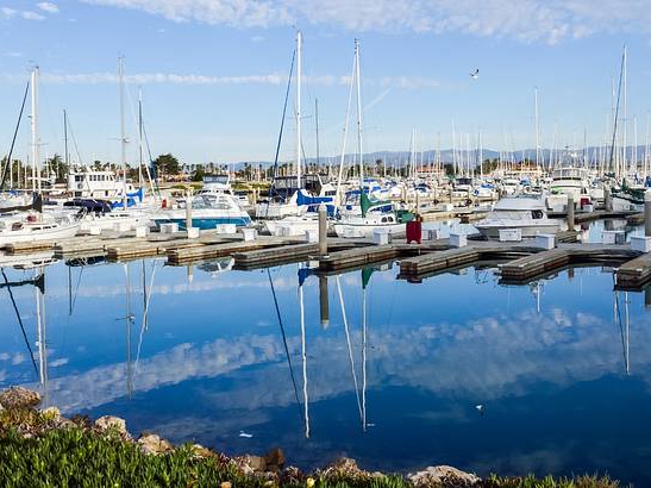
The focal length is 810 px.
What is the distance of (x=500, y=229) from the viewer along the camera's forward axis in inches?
1315

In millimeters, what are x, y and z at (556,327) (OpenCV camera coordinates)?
(5135, 1866, 17901)

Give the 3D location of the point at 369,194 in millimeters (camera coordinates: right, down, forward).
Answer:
(3442, -3855, 63132)

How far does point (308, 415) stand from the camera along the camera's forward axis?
11718mm

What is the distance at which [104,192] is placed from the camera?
210ft

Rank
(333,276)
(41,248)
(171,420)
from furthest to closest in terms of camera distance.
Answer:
(41,248)
(333,276)
(171,420)

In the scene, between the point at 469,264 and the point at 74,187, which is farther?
the point at 74,187

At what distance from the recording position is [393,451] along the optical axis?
33.4 ft

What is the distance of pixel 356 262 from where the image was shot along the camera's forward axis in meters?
28.9

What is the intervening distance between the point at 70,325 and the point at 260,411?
30.0 ft

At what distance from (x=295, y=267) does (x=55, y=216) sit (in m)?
20.4

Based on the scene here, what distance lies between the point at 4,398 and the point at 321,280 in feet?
46.8

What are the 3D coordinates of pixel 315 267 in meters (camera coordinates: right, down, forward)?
(-0.34, 0.83, 29.08)

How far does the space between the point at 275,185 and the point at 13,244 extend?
26162mm

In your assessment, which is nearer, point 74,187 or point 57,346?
point 57,346

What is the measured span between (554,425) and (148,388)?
660 centimetres

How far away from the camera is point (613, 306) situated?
20.1 meters

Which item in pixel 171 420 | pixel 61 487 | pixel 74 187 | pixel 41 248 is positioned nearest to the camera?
pixel 61 487

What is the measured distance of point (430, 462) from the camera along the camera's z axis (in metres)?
9.77

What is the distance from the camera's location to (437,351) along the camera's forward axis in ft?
52.2

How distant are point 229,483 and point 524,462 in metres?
4.15

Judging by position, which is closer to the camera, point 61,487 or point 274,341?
point 61,487

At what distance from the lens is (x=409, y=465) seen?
31.6ft
